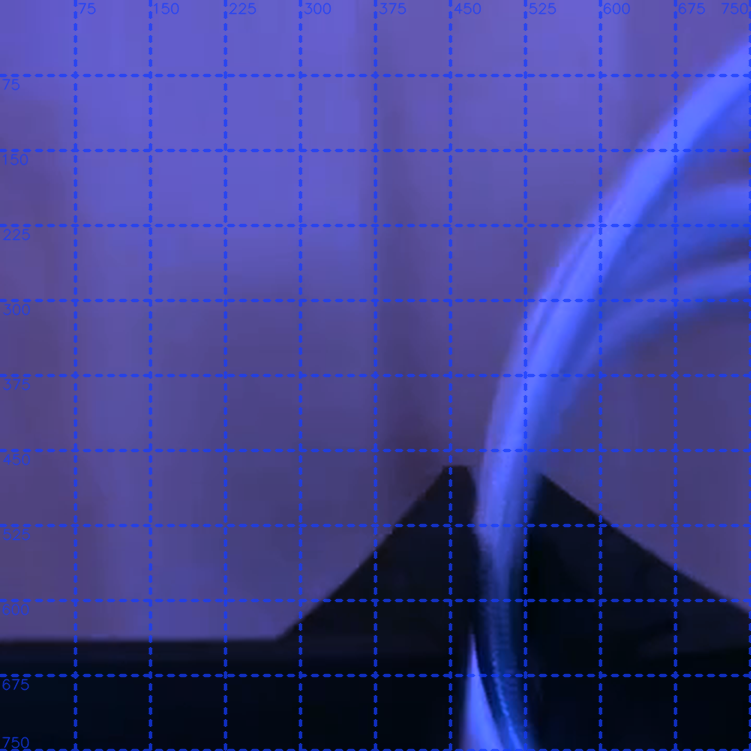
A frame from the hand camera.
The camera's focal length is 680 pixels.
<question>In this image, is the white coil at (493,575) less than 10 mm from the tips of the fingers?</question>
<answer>nope</answer>
